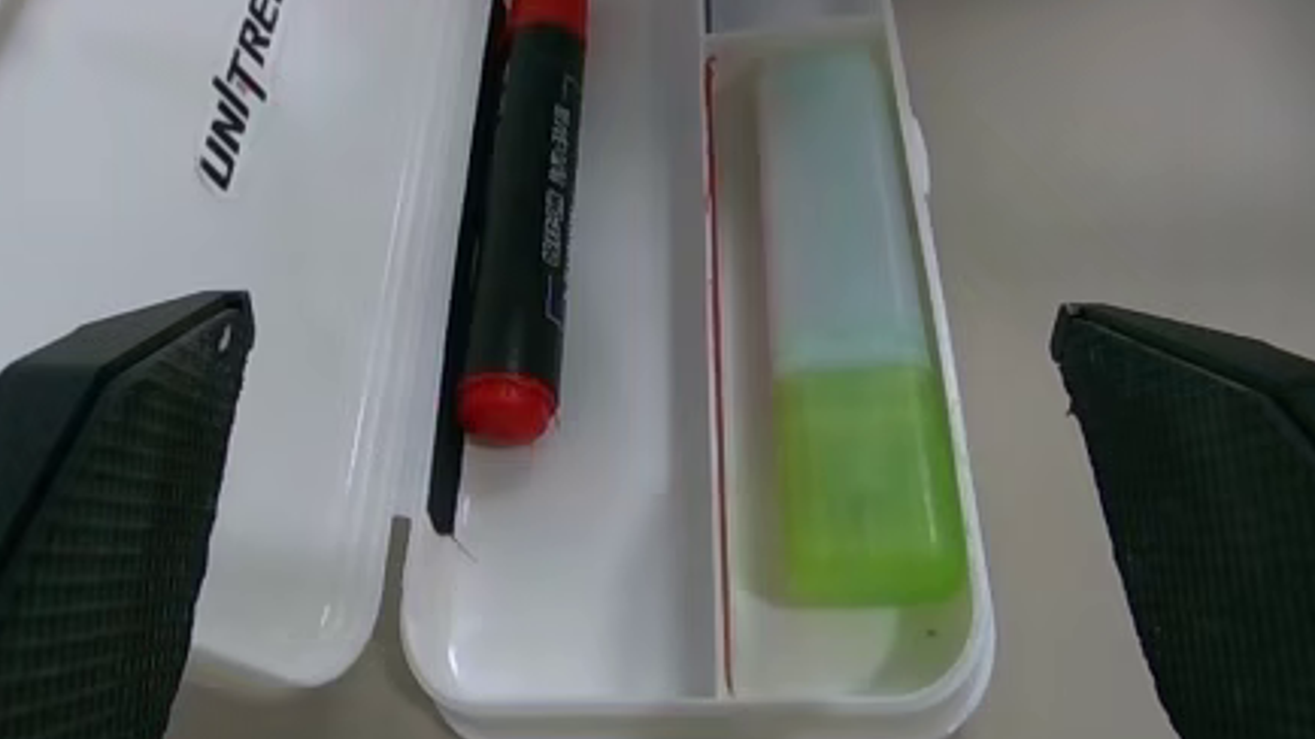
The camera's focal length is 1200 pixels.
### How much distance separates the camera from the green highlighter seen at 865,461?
19.7 centimeters

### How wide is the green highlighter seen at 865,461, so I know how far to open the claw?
2.7 centimeters

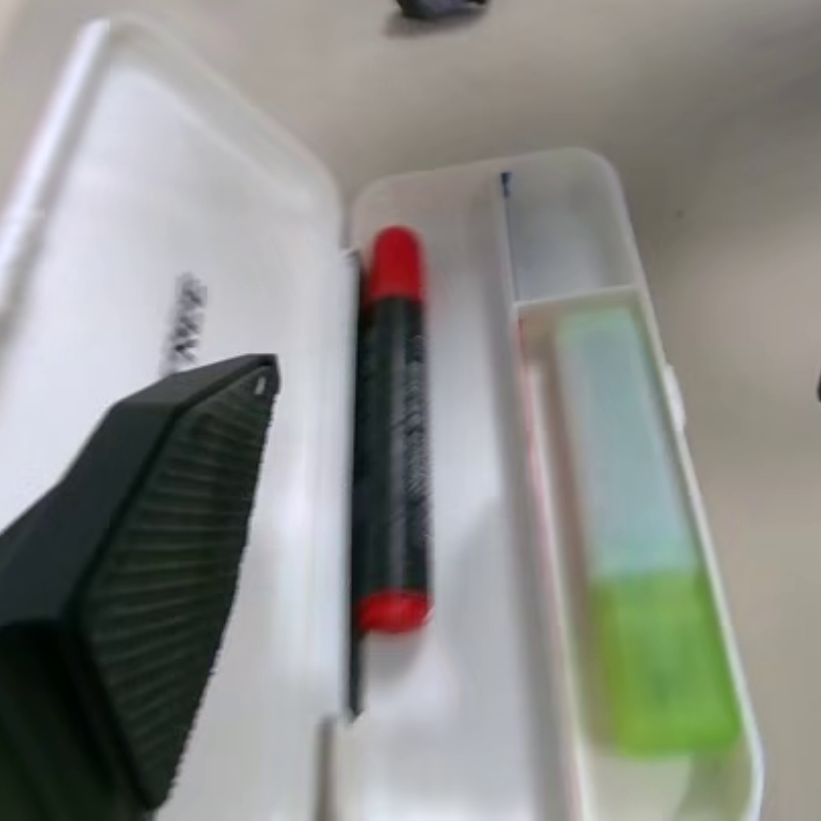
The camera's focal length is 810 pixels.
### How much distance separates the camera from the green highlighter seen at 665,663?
18.0 centimeters

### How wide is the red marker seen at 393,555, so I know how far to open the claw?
1.9 centimeters

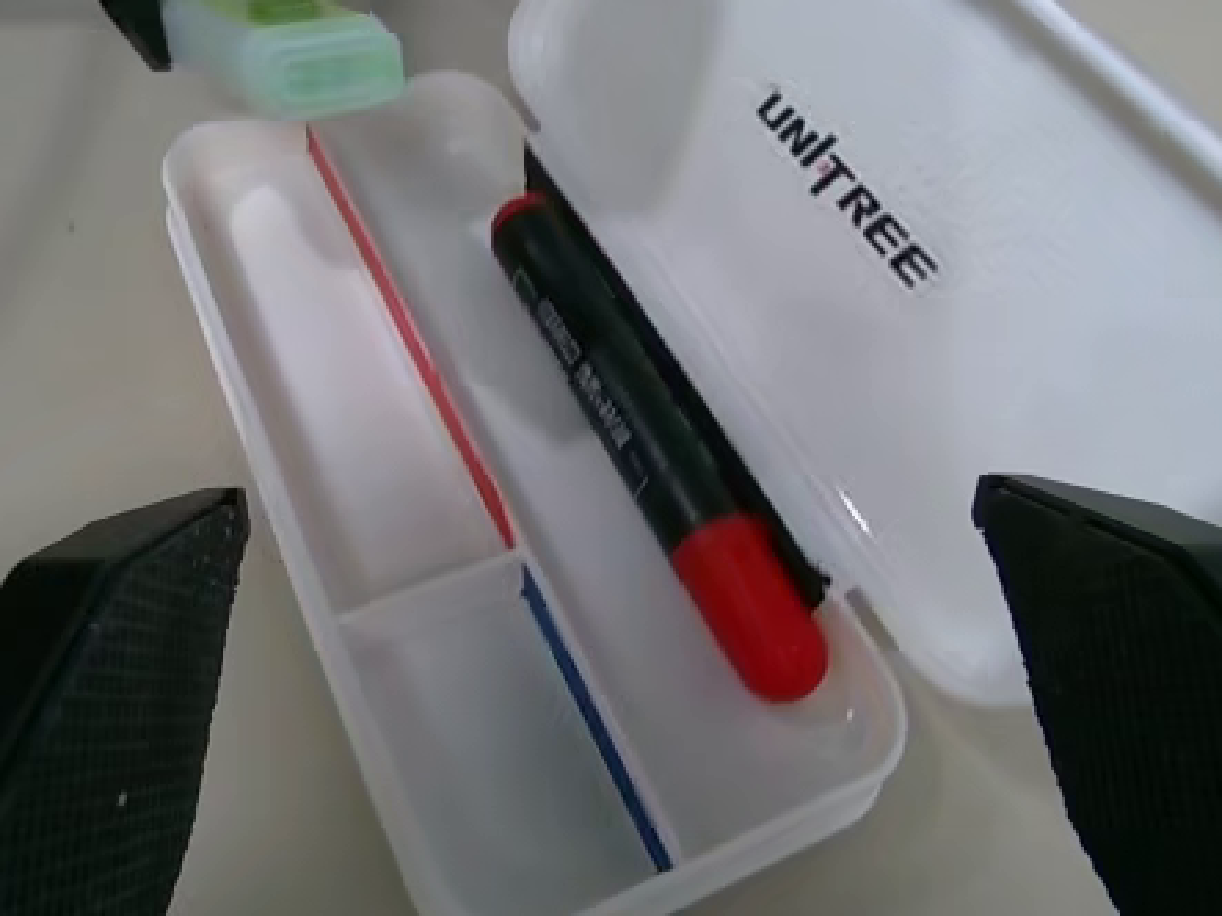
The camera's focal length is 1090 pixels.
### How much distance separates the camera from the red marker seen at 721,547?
19.4 centimeters

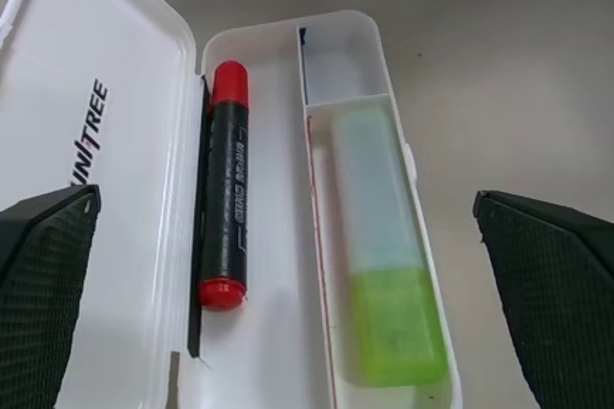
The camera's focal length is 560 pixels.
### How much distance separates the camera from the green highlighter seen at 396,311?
19.3 centimeters

